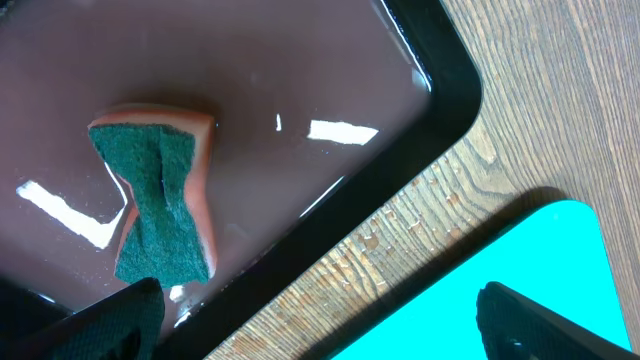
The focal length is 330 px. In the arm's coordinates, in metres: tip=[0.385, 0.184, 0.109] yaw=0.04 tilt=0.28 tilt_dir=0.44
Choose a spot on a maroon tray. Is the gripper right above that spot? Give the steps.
Maroon tray: at (299, 81)
Where the gripper would land: (272, 176)
Offset right in the picture ~ 0.016 m
Offset up in the picture ~ 0.054 m
Picture right, in the arm's axes = (cos(yaw), sin(yaw)) = (cos(0.04), sin(0.04)) = (0.999, 0.040)
Picture up, in the arm's axes = (-sin(yaw), cos(yaw)) = (-0.040, 0.999)
Move = offset right * picture right + offset up * picture up = 0.016 * (0.999, 0.040) + 0.054 * (-0.040, 0.999) = (0.014, 0.055) m
Goal = tip + move = (0.385, 0.184) + (0.014, 0.055) = (0.399, 0.239) m
Distance to move = sqrt(0.014**2 + 0.055**2) = 0.057 m
Lined up (within 0.02 m)? 0.057 >= 0.02, so no
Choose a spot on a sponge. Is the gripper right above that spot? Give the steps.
Sponge: at (160, 200)
Where the gripper would land: (272, 176)
Offset right in the picture ~ -0.058 m
Offset up in the picture ~ 0.000 m
Picture right, in the arm's axes = (cos(yaw), sin(yaw)) = (cos(0.04), sin(0.04)) = (0.999, 0.040)
Picture up, in the arm's axes = (-sin(yaw), cos(yaw)) = (-0.040, 0.999)
Move = offset right * picture right + offset up * picture up = -0.058 * (0.999, 0.040) + 0.000 * (-0.040, 0.999) = (-0.058, -0.002) m
Goal = tip + move = (0.385, 0.184) + (-0.058, -0.002) = (0.327, 0.182) m
Distance to move = sqrt((-0.058)**2 + (-0.002)**2) = 0.058 m
Lined up (within 0.02 m)? 0.058 >= 0.02, so no
